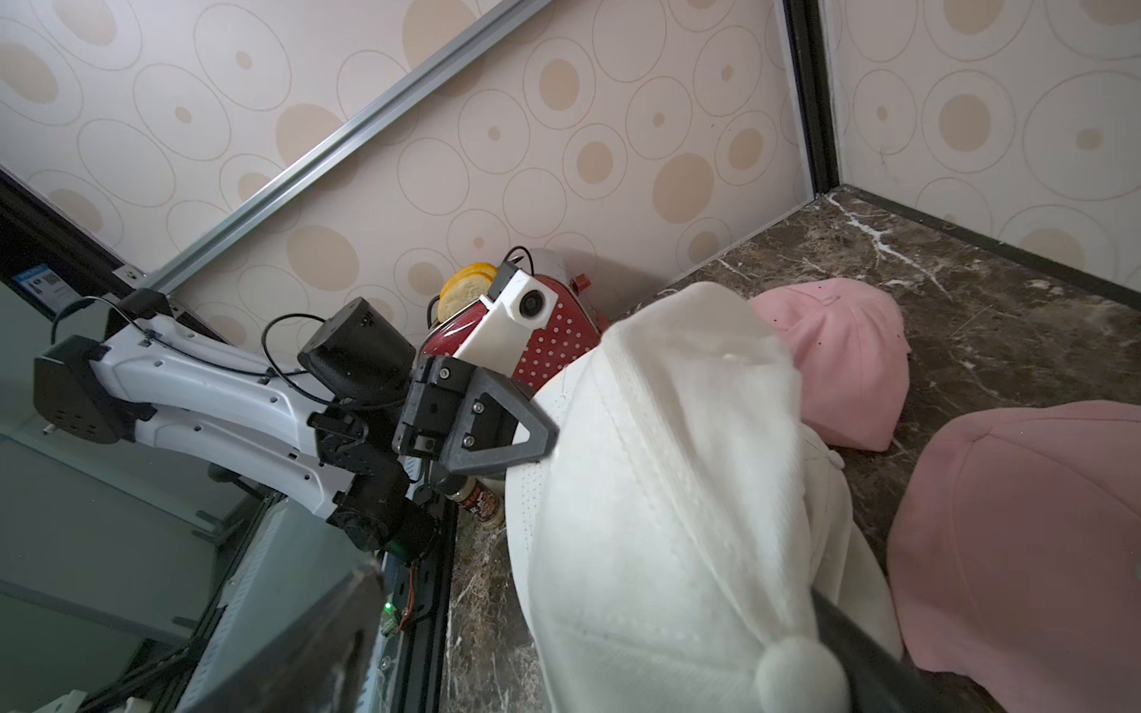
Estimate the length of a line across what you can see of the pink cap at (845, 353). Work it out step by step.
Physical size ≈ 16.7 cm
Opposite edges: (814, 282), (887, 446)
Size in the image = √((887 − 814)² + (446 − 282)²) = 180 px
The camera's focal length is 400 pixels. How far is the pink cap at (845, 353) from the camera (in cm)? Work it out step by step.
Distance from the camera = focal length × physical size ÷ size in the image = 400 × 16.7 ÷ 180 = 37.1 cm
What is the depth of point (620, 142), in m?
0.619
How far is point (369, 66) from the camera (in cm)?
52.5
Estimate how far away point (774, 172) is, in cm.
67.6
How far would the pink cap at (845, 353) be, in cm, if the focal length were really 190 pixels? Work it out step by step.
Distance from the camera = focal length × physical size ÷ size in the image = 190 × 16.7 ÷ 180 = 17.6 cm
